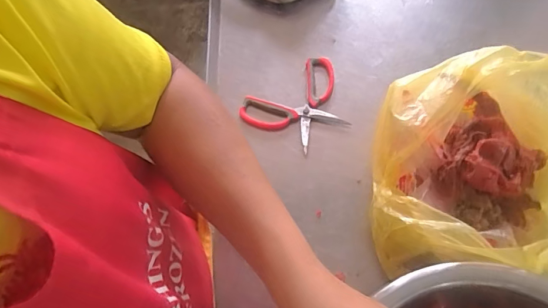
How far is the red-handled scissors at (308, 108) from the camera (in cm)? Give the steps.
Edge pixels: (241, 119), (333, 65)
Physical size parallel to the image plane ≈ 14.6 cm
Size in pixels = √((333 - 241)² + (119 - 65)²) = 107 px
Focal length ≈ 400 px
Distance from the camera = focal length × physical size / size in pixels = 400 × 14.6 / 107 = 54.6 cm
